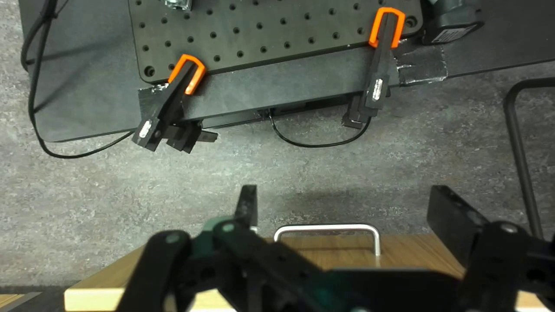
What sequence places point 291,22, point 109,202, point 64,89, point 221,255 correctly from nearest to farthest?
point 221,255 → point 291,22 → point 64,89 → point 109,202

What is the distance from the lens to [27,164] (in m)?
1.191

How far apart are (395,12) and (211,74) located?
7.81 inches

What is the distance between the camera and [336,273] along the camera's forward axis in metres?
0.084

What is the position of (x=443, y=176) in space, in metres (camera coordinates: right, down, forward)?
(0.531, 0.066, 1.027)

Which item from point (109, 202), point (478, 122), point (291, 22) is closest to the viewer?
point (291, 22)

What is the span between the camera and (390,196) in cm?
105.7

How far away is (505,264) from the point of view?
89mm

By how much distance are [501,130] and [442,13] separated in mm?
891

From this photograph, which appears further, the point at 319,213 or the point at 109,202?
the point at 109,202

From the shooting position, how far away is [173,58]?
34.6 cm

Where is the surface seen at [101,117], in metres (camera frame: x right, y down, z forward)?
(-0.206, -0.045, 0.369)

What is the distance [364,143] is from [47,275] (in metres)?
1.251

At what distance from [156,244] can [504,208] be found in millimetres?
1171

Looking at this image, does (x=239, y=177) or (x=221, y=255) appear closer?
(x=221, y=255)

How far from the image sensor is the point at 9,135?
1.192 meters

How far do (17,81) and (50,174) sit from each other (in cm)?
36.7

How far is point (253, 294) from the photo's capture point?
0.319ft

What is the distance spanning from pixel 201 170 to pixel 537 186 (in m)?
1.088

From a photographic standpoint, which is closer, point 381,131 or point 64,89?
point 64,89

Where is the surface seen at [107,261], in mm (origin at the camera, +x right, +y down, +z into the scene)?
(-632, 387, 1170)

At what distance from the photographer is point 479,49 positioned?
32.7cm

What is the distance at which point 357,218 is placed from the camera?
1075 mm
